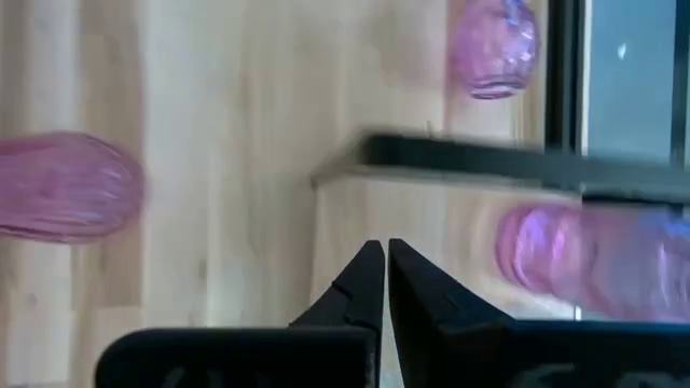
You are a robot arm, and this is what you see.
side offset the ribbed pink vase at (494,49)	0.093 m right.
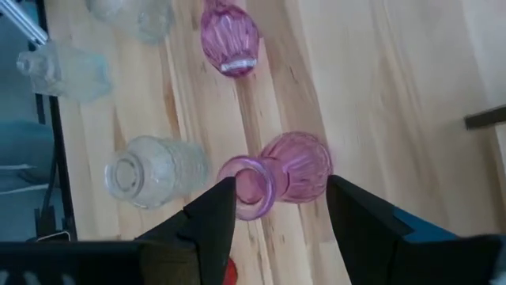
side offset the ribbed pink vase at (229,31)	0.037 m left.
